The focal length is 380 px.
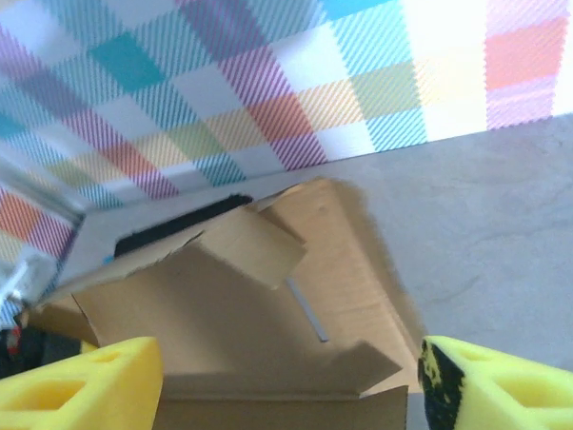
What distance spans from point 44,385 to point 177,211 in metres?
0.76

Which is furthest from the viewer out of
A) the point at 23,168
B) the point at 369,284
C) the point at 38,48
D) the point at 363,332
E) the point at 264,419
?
the point at 23,168

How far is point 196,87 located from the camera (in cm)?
58.5

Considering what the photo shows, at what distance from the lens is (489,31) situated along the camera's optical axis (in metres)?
0.46

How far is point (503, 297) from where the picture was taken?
458mm

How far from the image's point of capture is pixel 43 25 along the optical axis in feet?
1.70

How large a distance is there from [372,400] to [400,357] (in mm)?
46

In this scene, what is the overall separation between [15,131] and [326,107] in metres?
0.61

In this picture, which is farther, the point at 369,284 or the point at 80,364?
the point at 369,284

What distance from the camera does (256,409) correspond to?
0.31 meters

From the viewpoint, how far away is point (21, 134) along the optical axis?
2.384 feet

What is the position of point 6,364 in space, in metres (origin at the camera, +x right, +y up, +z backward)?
(-0.231, -0.124, -0.304)

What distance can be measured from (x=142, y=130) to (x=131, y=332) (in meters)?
0.43

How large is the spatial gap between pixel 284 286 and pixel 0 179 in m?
0.86

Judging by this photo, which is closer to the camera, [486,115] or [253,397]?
[253,397]

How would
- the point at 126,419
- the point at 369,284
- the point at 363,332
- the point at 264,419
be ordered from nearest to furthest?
the point at 126,419, the point at 369,284, the point at 363,332, the point at 264,419

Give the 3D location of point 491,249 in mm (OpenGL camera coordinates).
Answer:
(271, -46, -493)

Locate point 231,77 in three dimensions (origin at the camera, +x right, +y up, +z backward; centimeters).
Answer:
(-8.2, 20.6, -56.0)

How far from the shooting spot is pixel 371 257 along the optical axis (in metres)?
0.21

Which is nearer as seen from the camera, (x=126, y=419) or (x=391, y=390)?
(x=126, y=419)

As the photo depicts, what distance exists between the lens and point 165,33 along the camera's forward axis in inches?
20.02

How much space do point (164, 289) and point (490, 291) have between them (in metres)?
0.39

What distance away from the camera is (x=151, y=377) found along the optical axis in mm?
86
